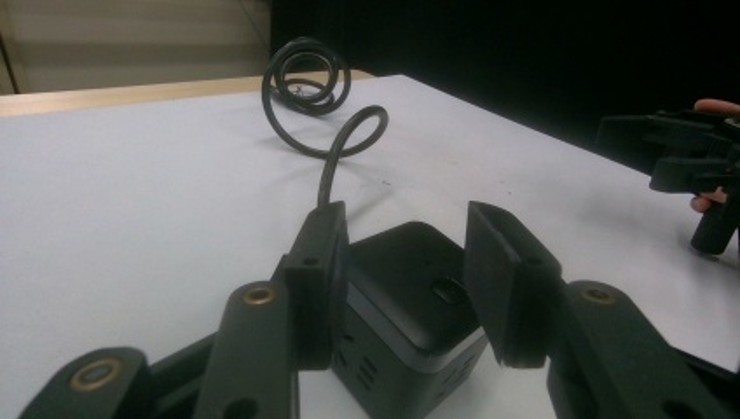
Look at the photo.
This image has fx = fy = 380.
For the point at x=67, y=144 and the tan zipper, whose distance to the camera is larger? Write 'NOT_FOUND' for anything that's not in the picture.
NOT_FOUND

